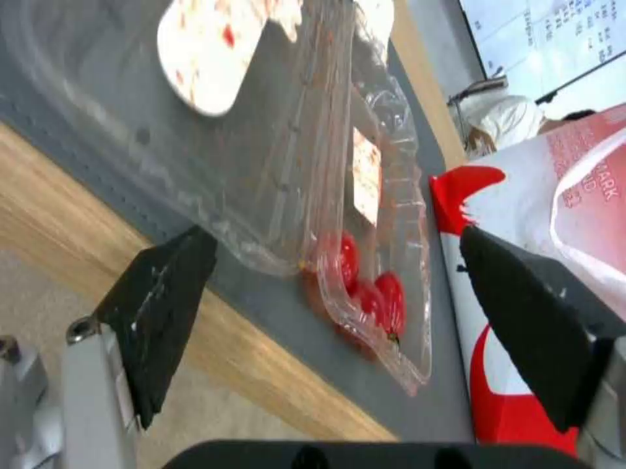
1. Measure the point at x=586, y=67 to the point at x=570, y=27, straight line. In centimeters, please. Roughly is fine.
29 cm
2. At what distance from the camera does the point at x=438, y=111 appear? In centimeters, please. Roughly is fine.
64 cm
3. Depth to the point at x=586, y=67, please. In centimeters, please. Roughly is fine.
257 cm
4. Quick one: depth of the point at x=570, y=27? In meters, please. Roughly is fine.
2.51 m
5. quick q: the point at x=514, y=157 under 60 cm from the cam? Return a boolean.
True
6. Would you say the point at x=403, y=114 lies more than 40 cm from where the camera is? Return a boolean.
False
